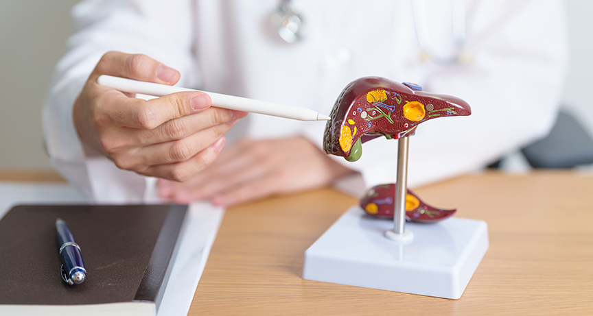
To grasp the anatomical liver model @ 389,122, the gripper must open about 4 inches.
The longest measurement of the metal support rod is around 3 inches.
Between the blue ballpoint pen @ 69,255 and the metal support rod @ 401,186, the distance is 9 inches.
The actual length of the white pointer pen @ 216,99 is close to 7 inches.
